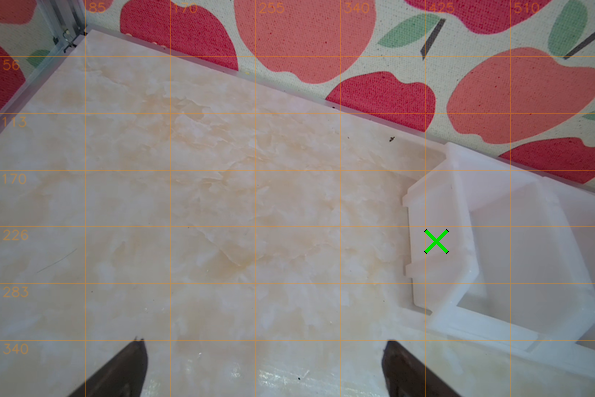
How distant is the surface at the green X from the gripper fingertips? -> 24.2 cm
